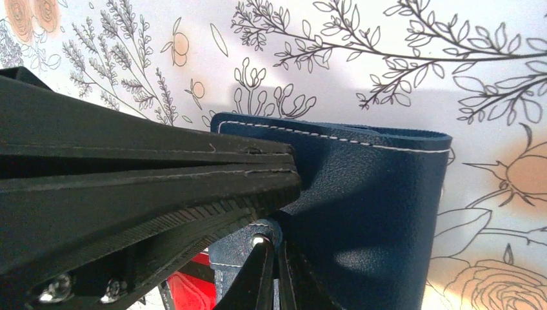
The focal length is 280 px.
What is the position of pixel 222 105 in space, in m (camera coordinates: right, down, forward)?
(-0.021, -0.021, 0.113)

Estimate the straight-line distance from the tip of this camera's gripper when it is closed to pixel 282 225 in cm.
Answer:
1.1

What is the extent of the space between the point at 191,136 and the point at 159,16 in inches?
3.15

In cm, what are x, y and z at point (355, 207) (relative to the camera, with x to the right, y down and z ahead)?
(2.3, 1.4, 7.9)

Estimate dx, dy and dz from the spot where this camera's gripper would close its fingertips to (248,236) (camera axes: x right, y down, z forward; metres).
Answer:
(-0.011, -0.006, 0.004)

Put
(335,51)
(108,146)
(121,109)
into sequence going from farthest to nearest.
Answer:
(121,109), (335,51), (108,146)

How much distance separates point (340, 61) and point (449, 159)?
1.63 inches

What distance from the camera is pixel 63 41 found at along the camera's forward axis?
0.544ft

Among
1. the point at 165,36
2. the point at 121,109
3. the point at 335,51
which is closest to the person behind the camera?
the point at 335,51

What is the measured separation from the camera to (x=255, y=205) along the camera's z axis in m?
0.074

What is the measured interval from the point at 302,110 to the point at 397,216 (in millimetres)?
44

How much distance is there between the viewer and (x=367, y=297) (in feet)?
0.275

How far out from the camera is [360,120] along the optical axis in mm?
85

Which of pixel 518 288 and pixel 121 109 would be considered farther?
pixel 121 109

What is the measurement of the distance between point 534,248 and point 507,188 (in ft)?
0.056

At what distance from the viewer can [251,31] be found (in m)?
0.097

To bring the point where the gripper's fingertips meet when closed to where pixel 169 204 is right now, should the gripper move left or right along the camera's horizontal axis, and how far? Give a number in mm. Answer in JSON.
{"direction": "left", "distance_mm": 24}

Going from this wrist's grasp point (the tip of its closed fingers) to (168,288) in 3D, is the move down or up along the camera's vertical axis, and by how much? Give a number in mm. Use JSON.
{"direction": "down", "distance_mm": 49}

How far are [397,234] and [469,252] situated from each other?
0.024 m

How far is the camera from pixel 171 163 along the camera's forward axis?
6.5 cm

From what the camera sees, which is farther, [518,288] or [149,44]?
[149,44]

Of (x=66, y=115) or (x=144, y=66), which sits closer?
(x=66, y=115)

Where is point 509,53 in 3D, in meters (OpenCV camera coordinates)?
(0.054, -0.024, 0.063)

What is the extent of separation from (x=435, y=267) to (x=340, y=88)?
0.062m

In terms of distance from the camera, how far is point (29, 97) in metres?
0.061

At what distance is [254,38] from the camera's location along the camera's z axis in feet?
0.318

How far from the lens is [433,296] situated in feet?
0.286
